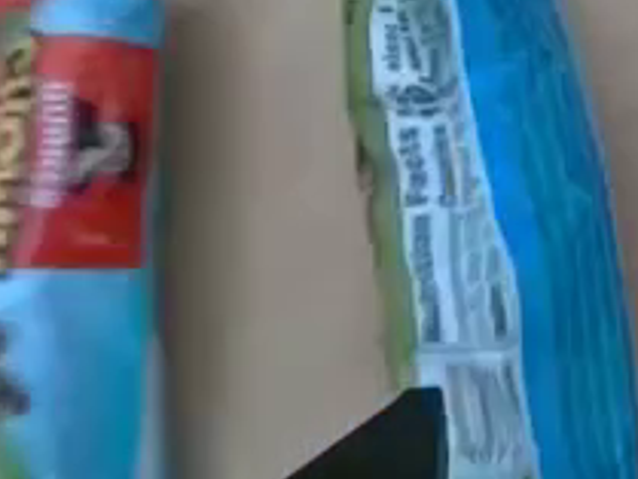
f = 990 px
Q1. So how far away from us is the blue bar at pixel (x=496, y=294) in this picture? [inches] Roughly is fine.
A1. about 5 in

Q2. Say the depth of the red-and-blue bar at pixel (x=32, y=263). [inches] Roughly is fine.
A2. about 5 in

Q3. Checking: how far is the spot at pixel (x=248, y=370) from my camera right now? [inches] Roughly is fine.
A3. about 6 in

